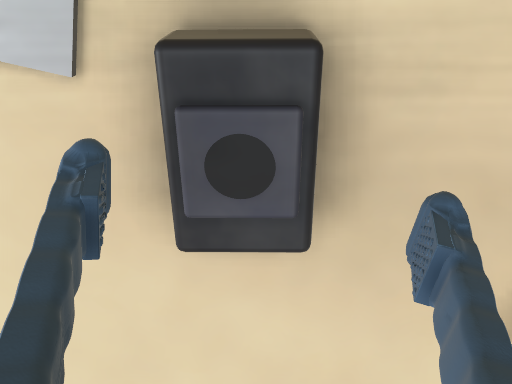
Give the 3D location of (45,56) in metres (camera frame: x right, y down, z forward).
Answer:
(-0.116, -0.075, 0.234)

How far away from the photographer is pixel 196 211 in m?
0.23

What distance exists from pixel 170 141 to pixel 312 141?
7.2 centimetres

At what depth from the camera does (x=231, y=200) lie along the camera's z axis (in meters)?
0.22

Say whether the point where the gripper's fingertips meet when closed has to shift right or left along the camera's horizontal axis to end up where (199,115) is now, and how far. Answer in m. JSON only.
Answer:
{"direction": "left", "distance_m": 0.031}

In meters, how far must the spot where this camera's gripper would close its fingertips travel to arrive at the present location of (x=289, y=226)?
0.06

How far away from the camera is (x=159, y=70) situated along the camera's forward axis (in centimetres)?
19.9

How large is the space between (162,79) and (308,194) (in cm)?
9.5

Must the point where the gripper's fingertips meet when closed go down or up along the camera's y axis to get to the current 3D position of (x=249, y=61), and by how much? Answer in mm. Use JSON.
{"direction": "up", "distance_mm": 63}

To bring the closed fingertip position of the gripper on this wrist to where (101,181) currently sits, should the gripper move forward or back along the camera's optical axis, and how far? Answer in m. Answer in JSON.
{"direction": "back", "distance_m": 0.031}

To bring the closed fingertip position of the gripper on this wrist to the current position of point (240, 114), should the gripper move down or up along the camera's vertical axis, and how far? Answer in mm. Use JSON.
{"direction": "up", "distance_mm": 39}

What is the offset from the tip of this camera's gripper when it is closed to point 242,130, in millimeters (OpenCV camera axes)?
(-10, -32, 27)

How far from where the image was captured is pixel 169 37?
20.0 centimetres

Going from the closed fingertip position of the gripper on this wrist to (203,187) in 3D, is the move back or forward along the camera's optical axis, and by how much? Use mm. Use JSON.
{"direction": "forward", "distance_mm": 42}

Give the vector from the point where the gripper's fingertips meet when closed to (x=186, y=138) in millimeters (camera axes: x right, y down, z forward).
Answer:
(-38, -29, 29)

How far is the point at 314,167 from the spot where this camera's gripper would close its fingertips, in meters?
0.06

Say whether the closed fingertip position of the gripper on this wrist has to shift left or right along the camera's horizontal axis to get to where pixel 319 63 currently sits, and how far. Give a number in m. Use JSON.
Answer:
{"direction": "right", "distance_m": 0.026}

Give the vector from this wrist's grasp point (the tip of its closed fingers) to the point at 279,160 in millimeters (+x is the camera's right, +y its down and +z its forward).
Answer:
(8, -19, 34)

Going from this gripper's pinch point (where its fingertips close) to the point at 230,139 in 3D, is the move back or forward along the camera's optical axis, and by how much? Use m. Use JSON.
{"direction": "forward", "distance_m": 0.029}

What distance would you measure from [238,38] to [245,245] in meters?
0.11
